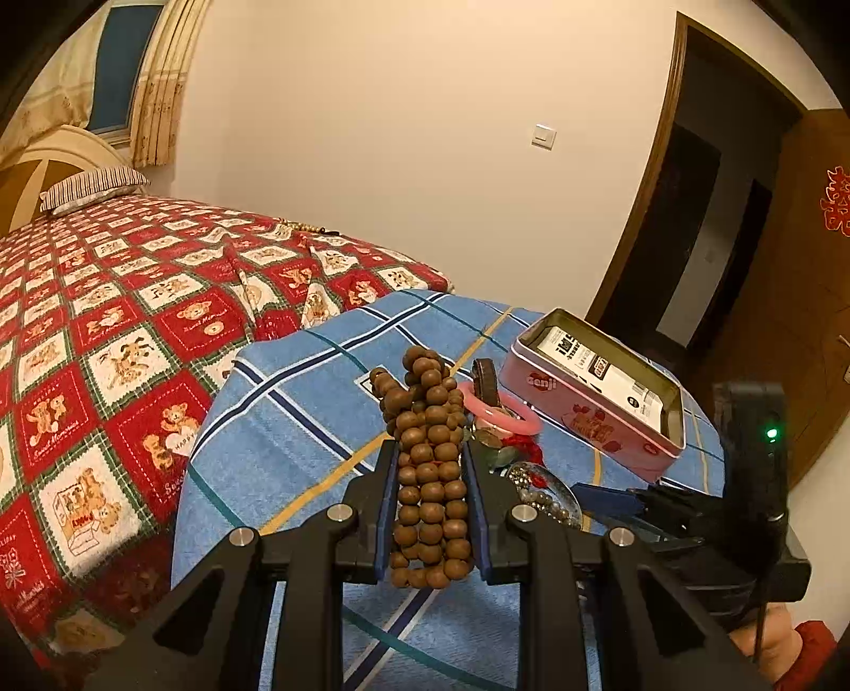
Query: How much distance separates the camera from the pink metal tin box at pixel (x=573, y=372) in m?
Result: 0.361 meters
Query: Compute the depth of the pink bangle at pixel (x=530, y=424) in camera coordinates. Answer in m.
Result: 0.240 meters
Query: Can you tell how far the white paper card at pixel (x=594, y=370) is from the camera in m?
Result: 0.375 meters
